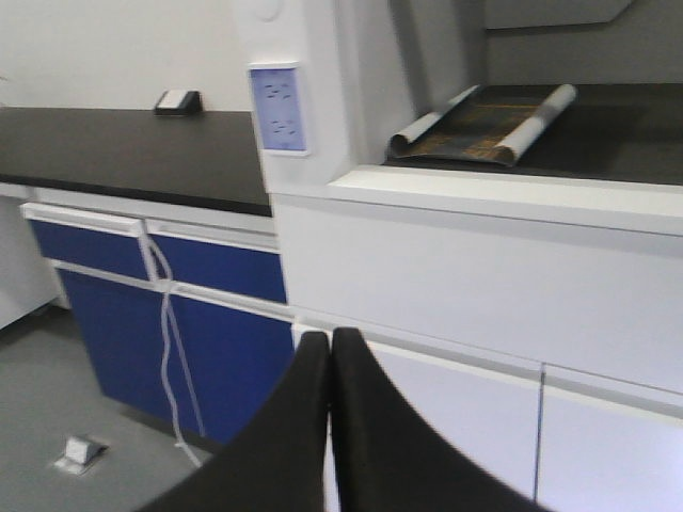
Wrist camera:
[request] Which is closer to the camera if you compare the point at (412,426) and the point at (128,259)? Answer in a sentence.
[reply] The closer one is the point at (412,426).
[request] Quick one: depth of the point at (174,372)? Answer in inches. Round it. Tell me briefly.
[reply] Roughly 50 inches.
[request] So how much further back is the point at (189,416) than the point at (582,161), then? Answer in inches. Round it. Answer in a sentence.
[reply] Depth difference is 25 inches.
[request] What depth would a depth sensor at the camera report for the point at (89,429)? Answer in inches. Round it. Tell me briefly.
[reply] Roughly 58 inches.
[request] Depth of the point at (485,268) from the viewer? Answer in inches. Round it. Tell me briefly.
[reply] Approximately 24 inches.
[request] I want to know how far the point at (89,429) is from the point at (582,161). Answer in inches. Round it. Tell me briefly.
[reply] approx 57 inches
